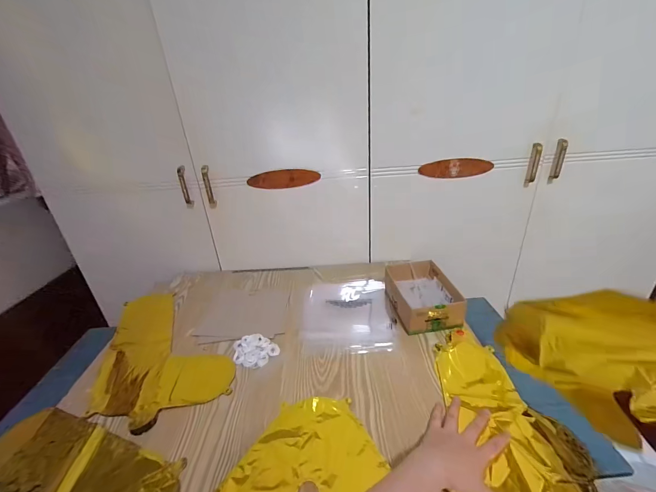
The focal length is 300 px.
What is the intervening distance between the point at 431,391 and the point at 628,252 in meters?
0.892

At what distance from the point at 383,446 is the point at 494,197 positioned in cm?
75.3

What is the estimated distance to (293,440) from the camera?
45.8cm

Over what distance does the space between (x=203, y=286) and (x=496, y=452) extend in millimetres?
761

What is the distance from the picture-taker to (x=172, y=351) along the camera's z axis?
0.627 metres

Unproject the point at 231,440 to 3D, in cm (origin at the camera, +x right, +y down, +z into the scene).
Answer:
(-15.0, 30.2, 46.5)

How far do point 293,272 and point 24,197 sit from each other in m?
1.029

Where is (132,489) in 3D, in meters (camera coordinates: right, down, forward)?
(-0.267, 0.334, 0.409)

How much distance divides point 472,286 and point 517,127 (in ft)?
1.612

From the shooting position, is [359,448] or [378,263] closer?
[359,448]

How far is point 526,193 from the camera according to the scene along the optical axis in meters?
0.857

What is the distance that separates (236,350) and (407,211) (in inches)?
24.18

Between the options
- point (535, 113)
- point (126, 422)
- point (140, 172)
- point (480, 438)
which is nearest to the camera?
point (480, 438)

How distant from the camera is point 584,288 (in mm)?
1013

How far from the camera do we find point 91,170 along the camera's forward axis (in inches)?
31.36

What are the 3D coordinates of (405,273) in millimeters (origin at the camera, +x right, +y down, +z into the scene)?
(198, 69, 763)

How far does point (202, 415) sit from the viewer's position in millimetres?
499

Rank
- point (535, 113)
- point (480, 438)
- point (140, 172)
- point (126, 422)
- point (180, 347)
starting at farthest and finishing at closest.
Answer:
1. point (140, 172)
2. point (535, 113)
3. point (180, 347)
4. point (126, 422)
5. point (480, 438)

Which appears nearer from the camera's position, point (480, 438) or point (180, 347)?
point (480, 438)

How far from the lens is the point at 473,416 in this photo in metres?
0.467

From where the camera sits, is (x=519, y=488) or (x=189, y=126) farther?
(x=189, y=126)

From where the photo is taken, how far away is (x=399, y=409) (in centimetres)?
49.1

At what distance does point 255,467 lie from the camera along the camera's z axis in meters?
0.428
